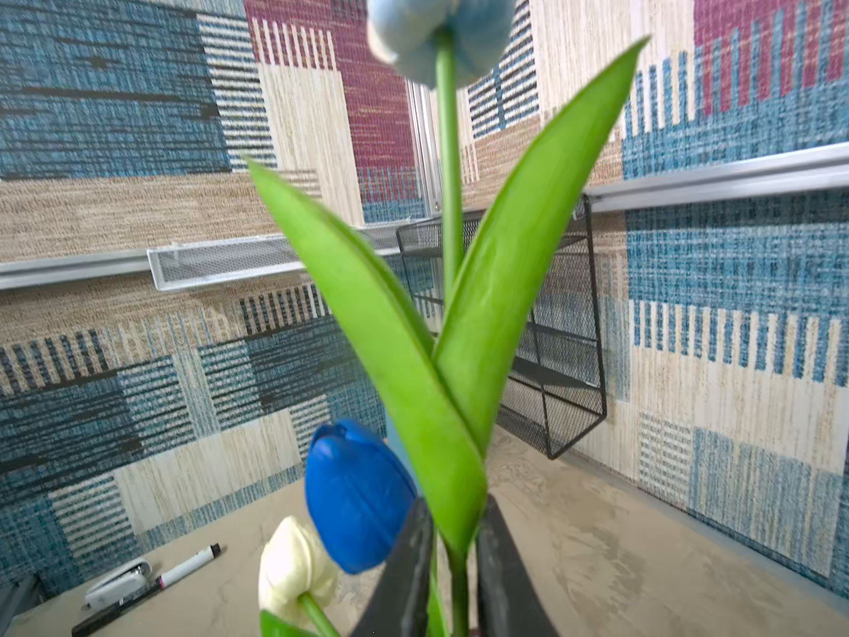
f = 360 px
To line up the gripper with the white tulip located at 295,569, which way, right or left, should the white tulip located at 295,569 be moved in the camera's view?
Right.
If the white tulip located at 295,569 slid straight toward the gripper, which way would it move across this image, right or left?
Right.
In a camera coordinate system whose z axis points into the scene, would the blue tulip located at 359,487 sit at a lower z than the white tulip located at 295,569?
Yes.
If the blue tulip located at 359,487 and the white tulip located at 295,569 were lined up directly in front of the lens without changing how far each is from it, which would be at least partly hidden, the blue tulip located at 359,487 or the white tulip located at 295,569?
The white tulip.
